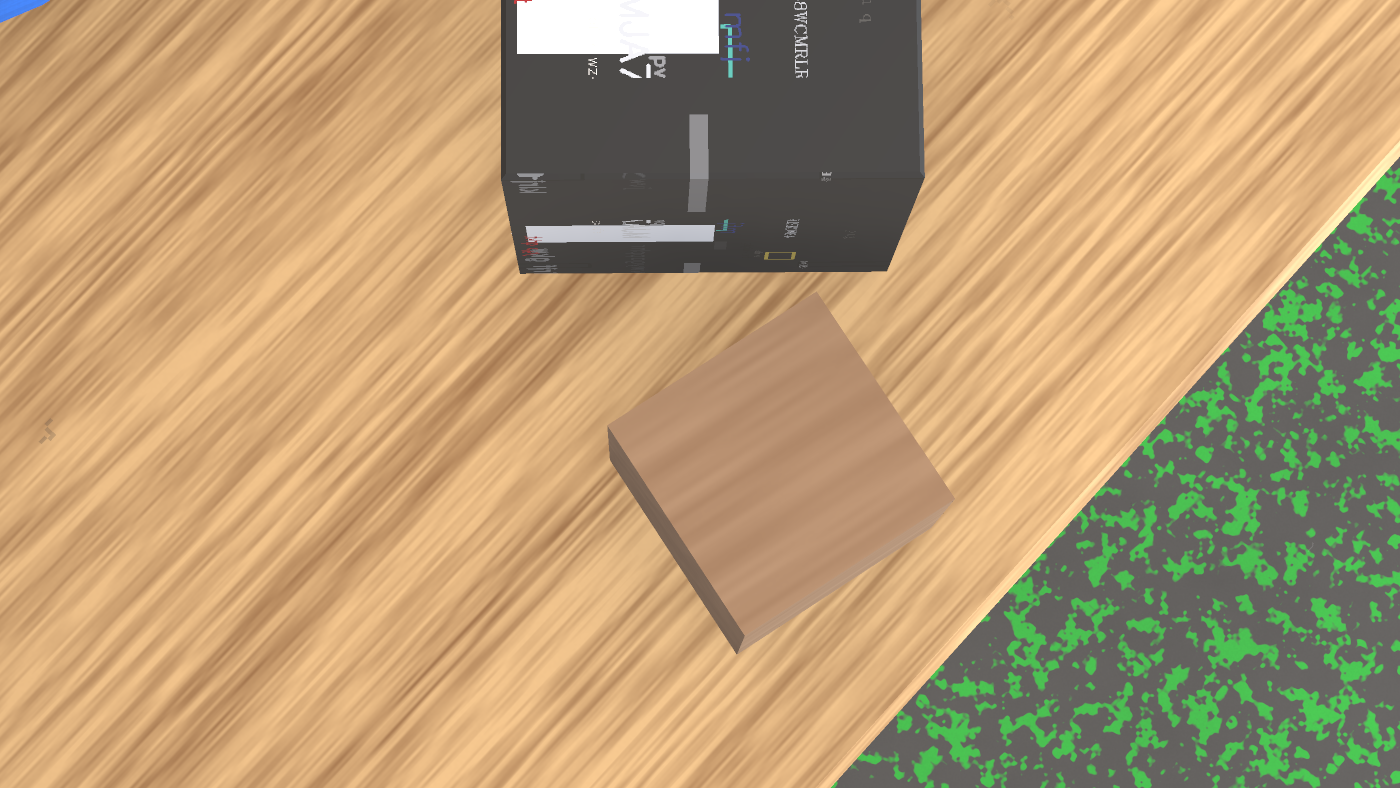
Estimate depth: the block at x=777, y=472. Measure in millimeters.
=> roughly 484 mm
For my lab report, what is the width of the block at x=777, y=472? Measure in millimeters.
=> roughly 46 mm
